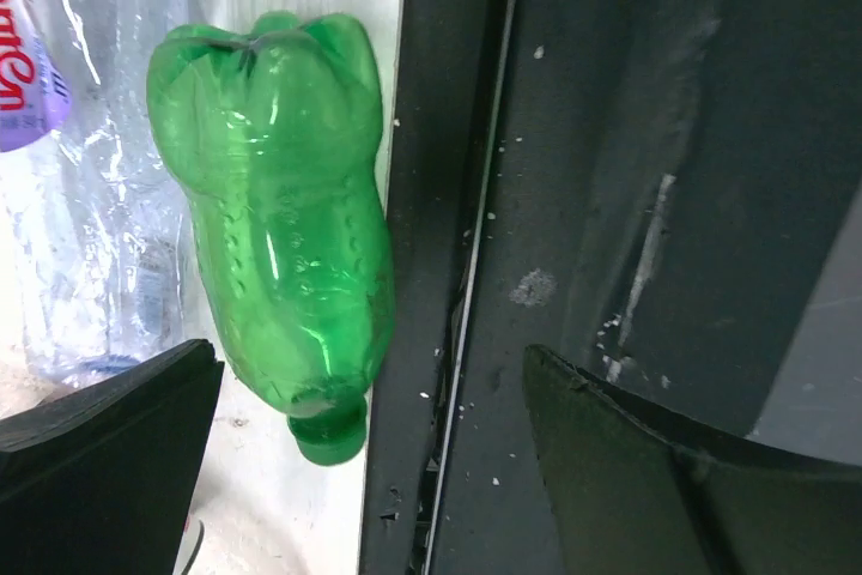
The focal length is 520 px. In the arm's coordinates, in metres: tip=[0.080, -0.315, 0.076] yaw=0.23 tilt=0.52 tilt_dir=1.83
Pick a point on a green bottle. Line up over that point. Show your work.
Green bottle: pixel (262, 96)
Spot straight below the gripper: (368, 346)
Error right in the picture ≈ -0.022 m
Error up in the picture ≈ 0.070 m
Picture right, in the arm's axes = (cos(yaw), sin(yaw)) = (cos(0.23), sin(0.23)) = (0.974, 0.228)
Picture up, in the arm's axes = (-sin(yaw), cos(yaw)) = (-0.228, 0.974)
Move = error right * picture right + error up * picture up = -0.022 * (0.974, 0.228) + 0.070 * (-0.228, 0.974) = (-0.037, 0.063) m
Goal = tip + move = (0.080, -0.315) + (-0.037, 0.063) = (0.043, -0.252) m
Length of the move = sqrt((-0.037)^2 + 0.063^2) = 0.073 m
Lined up before the move (within 0.02 m)? 0.073 >= 0.02, so no
